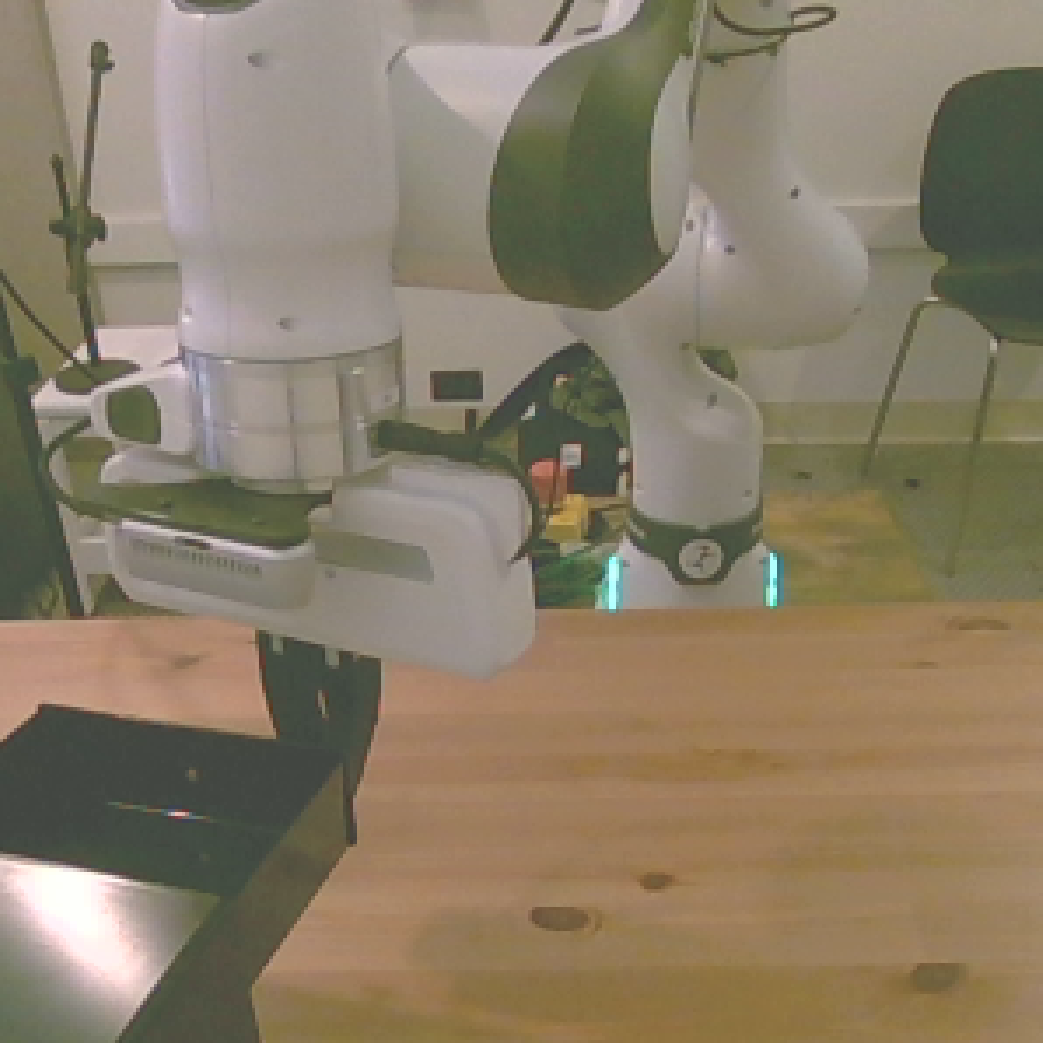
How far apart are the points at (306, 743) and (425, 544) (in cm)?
13.1
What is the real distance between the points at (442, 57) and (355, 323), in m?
0.120
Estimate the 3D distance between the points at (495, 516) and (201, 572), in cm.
14.4
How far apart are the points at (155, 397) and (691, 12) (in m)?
0.264
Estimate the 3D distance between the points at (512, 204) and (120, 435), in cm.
18.1
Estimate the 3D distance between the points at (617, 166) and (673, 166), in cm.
2.7
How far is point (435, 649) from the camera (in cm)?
54.0
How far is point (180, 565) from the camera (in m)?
0.590
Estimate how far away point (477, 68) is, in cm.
52.1
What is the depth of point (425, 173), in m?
0.524
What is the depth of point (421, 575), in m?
0.531
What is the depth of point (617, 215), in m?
0.508
